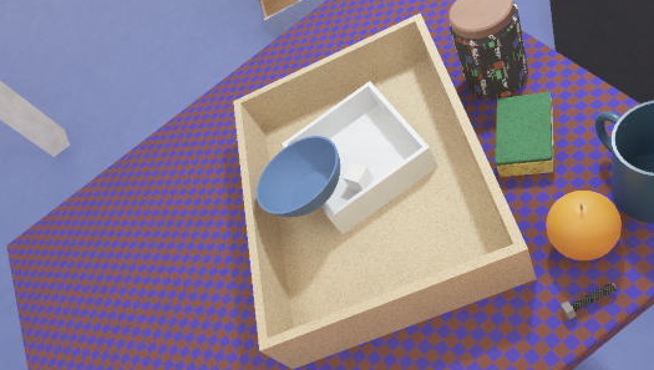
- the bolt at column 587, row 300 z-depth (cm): 52.2
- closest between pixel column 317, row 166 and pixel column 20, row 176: pixel column 317, row 166
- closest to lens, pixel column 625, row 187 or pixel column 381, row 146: pixel column 625, row 187
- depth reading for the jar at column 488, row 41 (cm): 64.3
